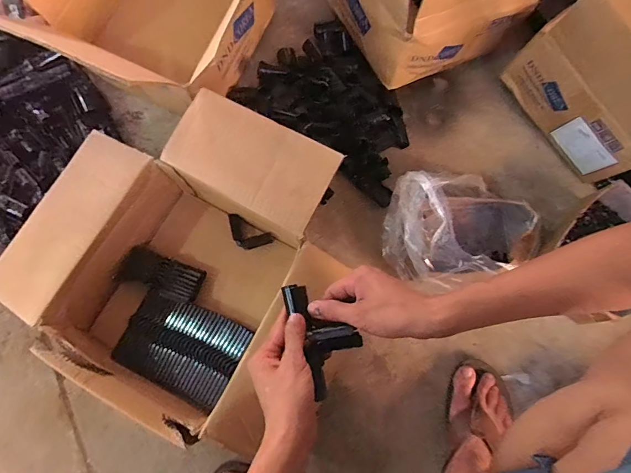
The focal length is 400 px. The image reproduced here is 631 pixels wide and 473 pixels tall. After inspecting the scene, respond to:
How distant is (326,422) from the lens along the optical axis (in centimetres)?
67.5

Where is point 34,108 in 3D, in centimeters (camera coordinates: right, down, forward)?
(-52.7, -24.0, 75.5)

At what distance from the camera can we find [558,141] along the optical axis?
29.98 inches

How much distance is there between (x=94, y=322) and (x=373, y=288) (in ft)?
1.632

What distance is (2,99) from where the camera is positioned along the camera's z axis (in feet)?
2.483

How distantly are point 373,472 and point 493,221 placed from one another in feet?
1.589

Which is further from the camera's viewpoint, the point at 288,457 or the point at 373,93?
the point at 373,93

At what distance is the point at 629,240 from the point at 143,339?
65.3cm

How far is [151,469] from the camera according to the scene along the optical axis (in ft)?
2.142

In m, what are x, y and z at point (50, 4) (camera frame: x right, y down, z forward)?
(-0.452, -0.396, 0.687)

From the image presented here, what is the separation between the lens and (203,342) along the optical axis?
65.7 centimetres

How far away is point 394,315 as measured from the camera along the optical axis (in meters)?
0.418

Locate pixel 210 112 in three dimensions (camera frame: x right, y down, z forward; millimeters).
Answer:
(-164, -194, 631)

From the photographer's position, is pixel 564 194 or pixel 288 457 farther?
pixel 564 194

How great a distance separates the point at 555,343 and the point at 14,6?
1165 millimetres

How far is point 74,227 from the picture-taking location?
62.2 cm

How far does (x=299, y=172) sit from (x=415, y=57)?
0.313 meters

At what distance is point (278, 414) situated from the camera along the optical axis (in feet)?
1.271

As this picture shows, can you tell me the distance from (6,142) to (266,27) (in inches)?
21.51

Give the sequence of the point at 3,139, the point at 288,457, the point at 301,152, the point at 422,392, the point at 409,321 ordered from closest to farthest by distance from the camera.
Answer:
the point at 288,457 < the point at 409,321 < the point at 301,152 < the point at 422,392 < the point at 3,139

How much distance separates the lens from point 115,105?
0.805 m

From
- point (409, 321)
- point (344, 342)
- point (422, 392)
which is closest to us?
point (409, 321)
